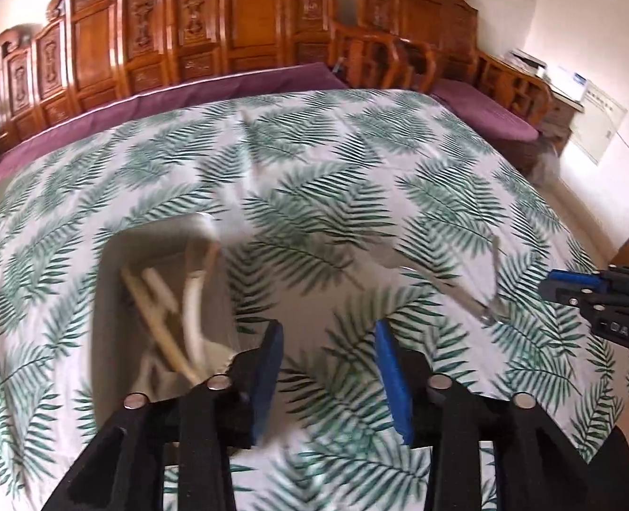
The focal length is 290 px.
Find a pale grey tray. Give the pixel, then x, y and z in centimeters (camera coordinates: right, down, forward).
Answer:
(108, 264), at (-19.4, 0.9, 22.4)

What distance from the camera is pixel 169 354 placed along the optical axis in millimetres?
210

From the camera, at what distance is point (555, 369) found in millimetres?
217

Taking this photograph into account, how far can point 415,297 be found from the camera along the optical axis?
0.272 metres

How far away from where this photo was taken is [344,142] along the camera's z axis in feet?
1.441

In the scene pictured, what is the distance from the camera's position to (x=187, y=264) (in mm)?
269

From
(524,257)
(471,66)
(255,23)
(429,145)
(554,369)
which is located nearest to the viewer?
(554,369)

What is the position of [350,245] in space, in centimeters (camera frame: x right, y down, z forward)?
(3.8, -1.1, 30.9)

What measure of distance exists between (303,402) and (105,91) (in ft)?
4.411

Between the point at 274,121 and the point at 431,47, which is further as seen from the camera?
the point at 431,47

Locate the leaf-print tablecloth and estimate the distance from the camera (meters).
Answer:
(330, 160), 0.405 meters

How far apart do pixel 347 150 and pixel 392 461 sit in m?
0.405

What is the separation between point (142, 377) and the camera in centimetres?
19.2

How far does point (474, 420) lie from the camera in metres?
0.060

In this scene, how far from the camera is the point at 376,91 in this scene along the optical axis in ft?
1.957

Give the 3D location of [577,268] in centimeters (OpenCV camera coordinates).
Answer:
(40.2, 2.0, 30.9)

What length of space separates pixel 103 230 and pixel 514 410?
1.368ft

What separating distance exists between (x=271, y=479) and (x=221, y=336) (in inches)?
4.99

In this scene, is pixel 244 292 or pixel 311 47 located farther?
pixel 311 47
